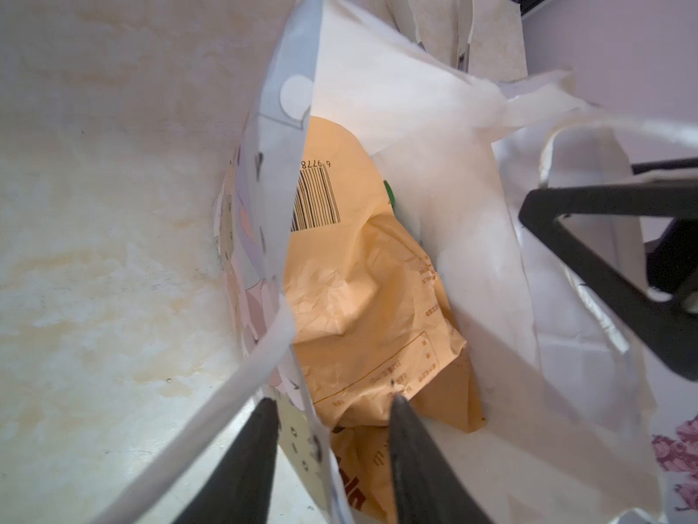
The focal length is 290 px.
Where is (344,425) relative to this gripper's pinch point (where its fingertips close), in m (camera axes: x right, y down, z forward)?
(0.005, 0.030, 0.057)

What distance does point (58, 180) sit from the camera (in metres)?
0.220

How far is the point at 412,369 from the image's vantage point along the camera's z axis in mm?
148

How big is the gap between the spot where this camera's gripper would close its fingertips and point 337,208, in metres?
0.093

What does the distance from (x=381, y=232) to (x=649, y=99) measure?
2.020 feet

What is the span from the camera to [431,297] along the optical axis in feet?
0.567

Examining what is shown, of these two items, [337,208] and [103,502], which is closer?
[337,208]

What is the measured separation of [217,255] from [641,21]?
2.440 feet

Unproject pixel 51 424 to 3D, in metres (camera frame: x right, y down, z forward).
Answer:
(-0.236, 0.120, 0.221)

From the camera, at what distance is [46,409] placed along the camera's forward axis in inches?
8.64

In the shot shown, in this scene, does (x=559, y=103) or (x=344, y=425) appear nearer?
(x=559, y=103)

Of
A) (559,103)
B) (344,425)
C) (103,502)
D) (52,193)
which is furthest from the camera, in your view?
(103,502)

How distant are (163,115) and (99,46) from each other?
68mm

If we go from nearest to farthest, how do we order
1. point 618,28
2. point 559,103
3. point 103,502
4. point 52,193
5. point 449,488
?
point 449,488 < point 559,103 < point 52,193 < point 103,502 < point 618,28

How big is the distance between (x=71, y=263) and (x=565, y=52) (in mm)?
840

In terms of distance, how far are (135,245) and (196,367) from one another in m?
0.120

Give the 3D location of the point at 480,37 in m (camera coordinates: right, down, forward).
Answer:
(0.228, -0.366, 0.512)

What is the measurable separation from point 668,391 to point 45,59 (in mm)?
944

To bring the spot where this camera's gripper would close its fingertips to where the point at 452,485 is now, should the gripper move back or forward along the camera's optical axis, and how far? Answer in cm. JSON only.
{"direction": "back", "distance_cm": 3.1}

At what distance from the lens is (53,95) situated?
0.217 metres

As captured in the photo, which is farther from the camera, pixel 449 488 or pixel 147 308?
pixel 147 308

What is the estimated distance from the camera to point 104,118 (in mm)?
236

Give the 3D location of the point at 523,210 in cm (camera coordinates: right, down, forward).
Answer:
(8.1, -2.3, 14.3)

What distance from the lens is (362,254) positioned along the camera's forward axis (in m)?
0.174

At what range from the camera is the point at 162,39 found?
0.846 feet

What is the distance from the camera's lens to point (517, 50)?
0.570 m

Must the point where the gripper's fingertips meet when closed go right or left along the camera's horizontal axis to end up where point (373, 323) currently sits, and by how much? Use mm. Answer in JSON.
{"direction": "right", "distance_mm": 20}
